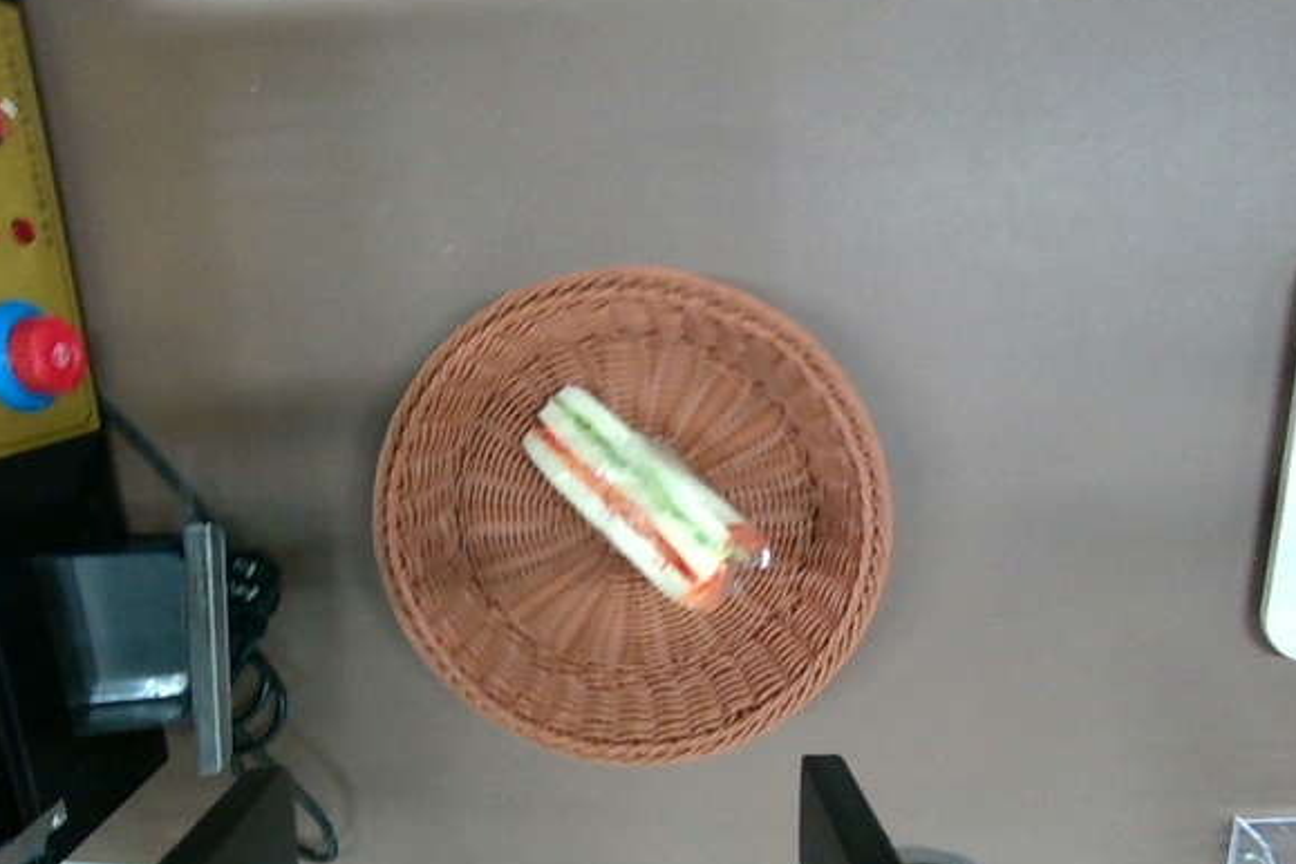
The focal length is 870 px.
**Tell me the width of the basket in the real world.
A) 128 centimetres
B) 29 centimetres
C) 61 centimetres
D) 14 centimetres**
B)

**Camera distance of the basket?
A) 28 centimetres
B) 55 centimetres**
B)

